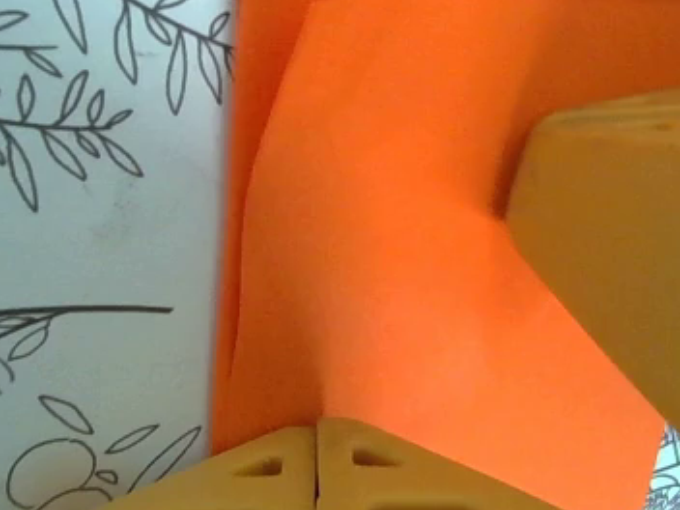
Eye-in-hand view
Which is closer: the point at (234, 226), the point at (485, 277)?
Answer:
point at (234, 226)
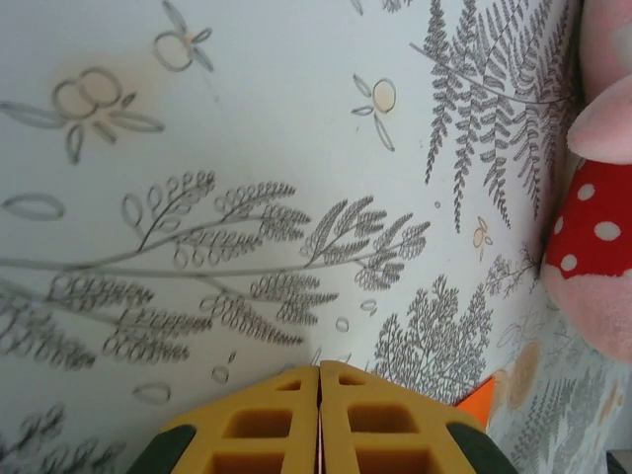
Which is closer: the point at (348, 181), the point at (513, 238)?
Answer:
point at (348, 181)
